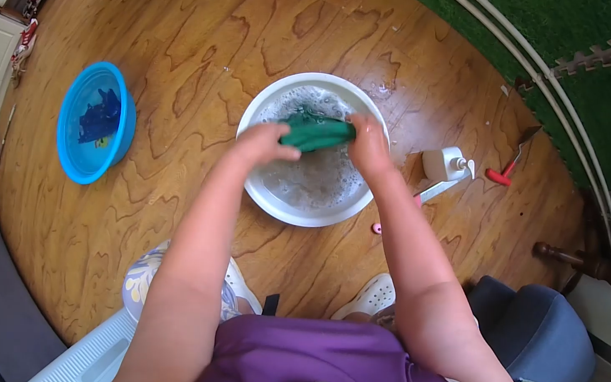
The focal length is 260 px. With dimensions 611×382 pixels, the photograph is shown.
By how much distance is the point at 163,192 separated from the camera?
673mm

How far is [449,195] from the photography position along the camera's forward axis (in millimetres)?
667

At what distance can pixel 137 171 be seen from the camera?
67.7cm

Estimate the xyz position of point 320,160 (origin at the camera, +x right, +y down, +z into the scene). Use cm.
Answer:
(3.4, -7.1, 58.8)

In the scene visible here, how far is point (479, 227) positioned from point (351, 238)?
0.44 metres

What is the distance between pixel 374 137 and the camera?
0.40 m

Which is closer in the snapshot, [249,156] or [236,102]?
[249,156]

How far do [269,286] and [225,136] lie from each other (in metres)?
0.44

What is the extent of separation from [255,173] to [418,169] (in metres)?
0.44

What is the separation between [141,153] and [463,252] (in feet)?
3.48

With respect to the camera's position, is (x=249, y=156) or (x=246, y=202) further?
(x=246, y=202)

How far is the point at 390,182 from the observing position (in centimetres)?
37.3

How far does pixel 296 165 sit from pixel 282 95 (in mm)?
167

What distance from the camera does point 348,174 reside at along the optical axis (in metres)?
0.60

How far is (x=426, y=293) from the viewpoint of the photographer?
11.50 inches

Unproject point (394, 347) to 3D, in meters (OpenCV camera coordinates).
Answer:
(0.104, 0.190, 0.253)

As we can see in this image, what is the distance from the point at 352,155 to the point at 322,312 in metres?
0.52

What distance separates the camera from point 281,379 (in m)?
0.19

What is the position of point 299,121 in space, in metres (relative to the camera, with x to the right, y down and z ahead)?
(-0.015, -0.160, 0.578)

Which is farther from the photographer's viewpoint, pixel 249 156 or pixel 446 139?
pixel 446 139

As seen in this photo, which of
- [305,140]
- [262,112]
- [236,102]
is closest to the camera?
[305,140]

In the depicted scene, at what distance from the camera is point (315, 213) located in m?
0.55

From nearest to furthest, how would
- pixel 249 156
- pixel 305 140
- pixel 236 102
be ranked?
pixel 249 156 < pixel 305 140 < pixel 236 102
